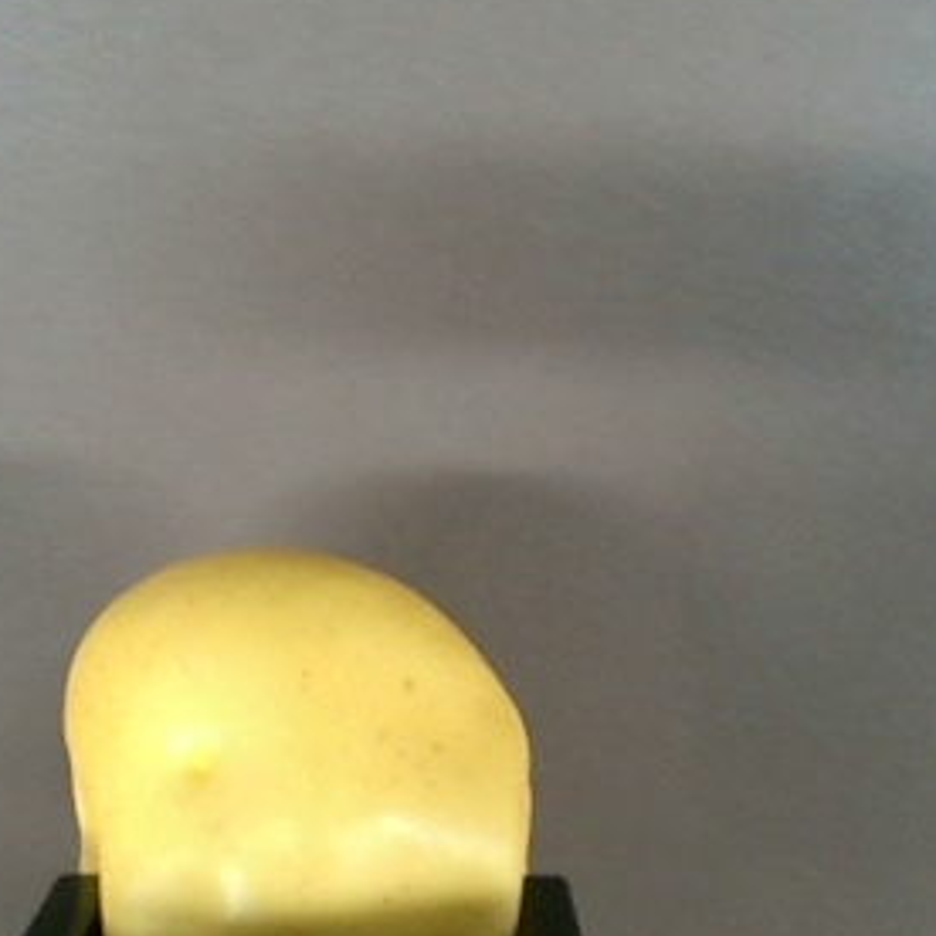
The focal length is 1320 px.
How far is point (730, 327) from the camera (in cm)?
20.6
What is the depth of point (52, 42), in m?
0.19
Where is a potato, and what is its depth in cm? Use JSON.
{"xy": [303, 764], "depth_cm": 13.2}
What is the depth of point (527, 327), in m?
0.20
